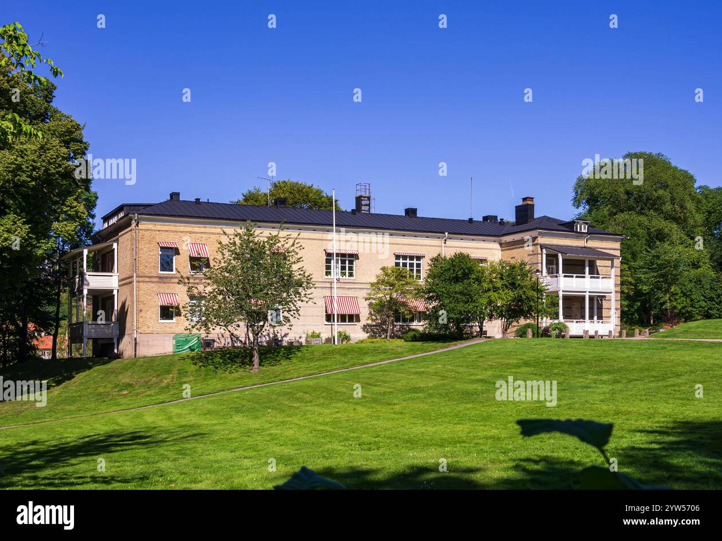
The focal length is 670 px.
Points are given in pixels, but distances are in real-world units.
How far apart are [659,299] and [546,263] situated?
1840cm

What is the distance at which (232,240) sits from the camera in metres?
45.1

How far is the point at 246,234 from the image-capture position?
40564 mm

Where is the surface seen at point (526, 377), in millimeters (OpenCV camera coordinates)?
(6917, 4477, 28092)

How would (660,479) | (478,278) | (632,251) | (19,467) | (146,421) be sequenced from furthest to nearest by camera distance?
(632,251)
(478,278)
(146,421)
(19,467)
(660,479)

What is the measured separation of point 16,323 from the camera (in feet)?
162

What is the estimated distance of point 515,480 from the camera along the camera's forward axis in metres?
9.96

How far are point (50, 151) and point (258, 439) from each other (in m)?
26.9

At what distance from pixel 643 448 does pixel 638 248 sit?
6477 cm

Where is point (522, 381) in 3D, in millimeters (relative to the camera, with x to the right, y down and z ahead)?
(6476, 4440, 26856)

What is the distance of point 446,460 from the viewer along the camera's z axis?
12.2 m

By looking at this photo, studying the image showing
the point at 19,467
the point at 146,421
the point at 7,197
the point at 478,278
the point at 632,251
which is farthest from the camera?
the point at 632,251

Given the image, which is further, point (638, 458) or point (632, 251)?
point (632, 251)

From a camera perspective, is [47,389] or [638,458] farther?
[47,389]

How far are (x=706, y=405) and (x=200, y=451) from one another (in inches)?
548

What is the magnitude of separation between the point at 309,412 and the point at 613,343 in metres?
20.7

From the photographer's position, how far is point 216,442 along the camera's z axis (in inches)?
707

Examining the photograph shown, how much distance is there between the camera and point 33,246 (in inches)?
1407

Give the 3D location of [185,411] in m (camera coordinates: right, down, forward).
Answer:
(-7.02, 5.66, 26.88)

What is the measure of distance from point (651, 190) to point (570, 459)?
72.8m

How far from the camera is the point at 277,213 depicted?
53.6 m

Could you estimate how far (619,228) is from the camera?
74373mm
